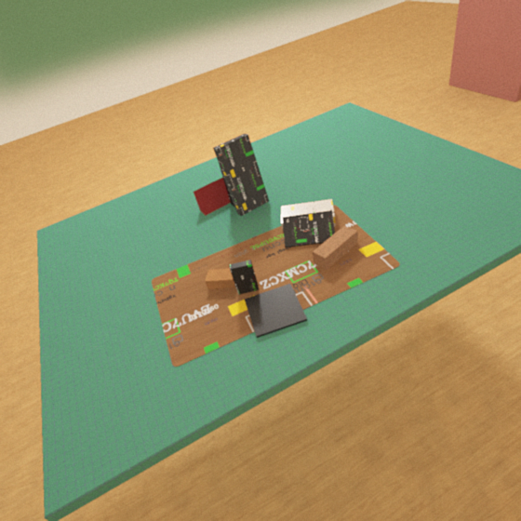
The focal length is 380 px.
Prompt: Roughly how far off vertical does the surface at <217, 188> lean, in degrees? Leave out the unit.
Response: 29

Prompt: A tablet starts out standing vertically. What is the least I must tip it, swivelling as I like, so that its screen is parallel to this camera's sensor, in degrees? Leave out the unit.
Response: 41

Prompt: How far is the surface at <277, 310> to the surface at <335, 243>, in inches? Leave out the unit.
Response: 8

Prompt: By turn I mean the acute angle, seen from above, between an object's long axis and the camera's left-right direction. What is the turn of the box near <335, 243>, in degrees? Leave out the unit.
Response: 42

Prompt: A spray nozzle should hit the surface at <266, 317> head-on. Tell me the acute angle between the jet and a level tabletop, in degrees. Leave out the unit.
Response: 90

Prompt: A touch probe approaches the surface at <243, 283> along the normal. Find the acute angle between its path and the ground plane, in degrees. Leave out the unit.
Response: 0

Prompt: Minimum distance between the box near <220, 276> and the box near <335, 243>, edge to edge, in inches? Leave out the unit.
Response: 7

